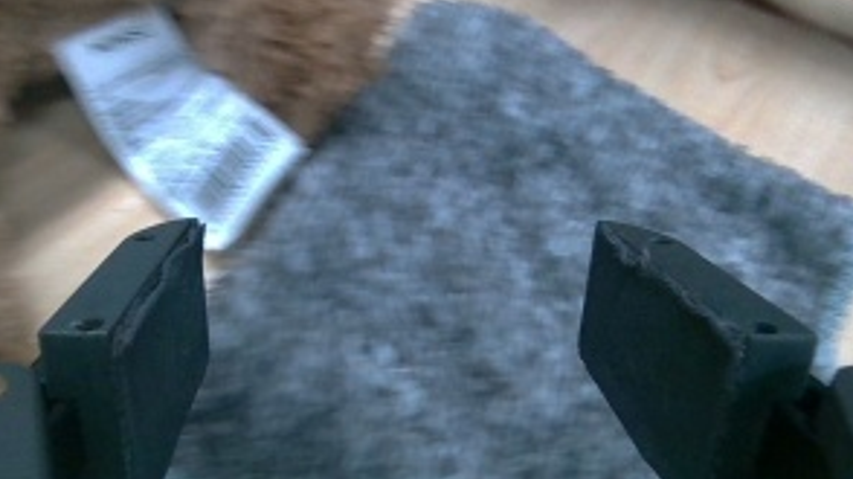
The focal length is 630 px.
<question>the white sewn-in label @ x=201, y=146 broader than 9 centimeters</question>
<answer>No</answer>
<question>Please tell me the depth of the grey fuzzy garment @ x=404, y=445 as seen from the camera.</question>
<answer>Close to 14.3 centimeters.</answer>
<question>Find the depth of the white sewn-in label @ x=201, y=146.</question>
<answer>Estimated at 17.2 centimeters.</answer>
